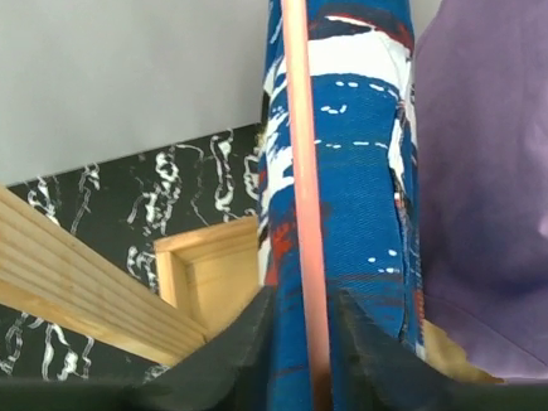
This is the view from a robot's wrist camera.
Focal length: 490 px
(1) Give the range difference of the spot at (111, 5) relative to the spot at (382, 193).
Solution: Roughly 269 mm.
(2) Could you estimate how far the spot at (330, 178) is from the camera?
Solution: Roughly 177 mm.
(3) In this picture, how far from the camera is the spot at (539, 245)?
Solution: Roughly 197 mm.
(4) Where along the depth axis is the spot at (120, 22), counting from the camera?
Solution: Roughly 463 mm.
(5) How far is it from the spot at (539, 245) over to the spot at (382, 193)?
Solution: Roughly 78 mm.
